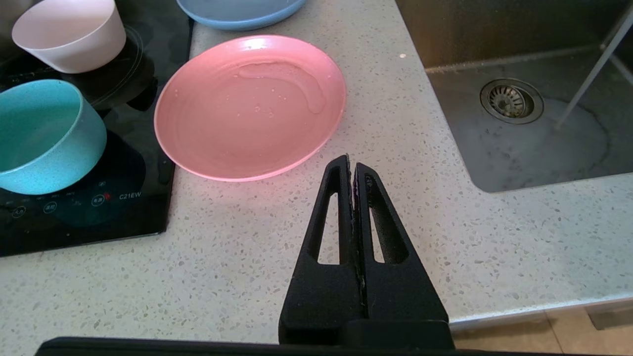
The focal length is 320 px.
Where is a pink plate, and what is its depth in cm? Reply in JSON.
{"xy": [249, 106], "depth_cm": 37.0}
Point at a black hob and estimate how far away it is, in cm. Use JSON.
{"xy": [74, 217], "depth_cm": 31.1}
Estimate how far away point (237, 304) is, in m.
0.262
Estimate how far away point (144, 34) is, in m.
0.459
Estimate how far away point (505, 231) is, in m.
0.270
